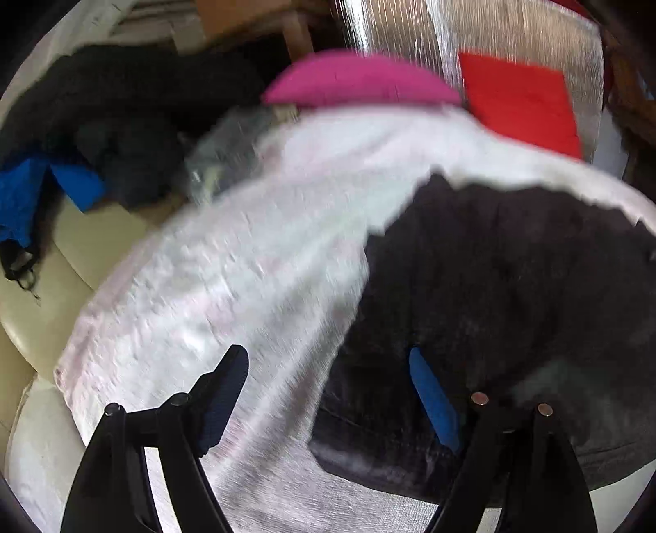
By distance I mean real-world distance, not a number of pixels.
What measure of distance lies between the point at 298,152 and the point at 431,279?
0.44 meters

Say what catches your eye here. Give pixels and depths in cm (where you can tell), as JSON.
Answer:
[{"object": "pink cushion", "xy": [361, 80], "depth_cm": 36.2}, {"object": "red cushion", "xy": [521, 99]}]

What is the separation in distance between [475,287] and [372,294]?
2.55 inches

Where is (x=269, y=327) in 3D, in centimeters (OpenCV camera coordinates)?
(-4.7, 3.9, 20.6)

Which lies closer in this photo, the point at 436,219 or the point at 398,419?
the point at 398,419

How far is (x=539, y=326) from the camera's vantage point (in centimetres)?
10.3

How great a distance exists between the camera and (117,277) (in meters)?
0.34

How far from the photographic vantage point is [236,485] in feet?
0.41

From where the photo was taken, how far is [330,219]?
29.4 centimetres

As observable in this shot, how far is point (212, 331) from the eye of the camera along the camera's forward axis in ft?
0.73

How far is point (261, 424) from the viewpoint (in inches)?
5.97

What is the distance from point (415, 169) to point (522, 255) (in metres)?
0.27

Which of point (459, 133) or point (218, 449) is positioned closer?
point (218, 449)

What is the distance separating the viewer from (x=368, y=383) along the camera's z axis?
10.9 centimetres

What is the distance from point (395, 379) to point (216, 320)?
18.4cm

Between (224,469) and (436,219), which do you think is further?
(436,219)

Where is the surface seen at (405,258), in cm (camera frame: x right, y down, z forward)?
(5.2, -1.5, 15.9)

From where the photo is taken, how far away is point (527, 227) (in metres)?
0.15
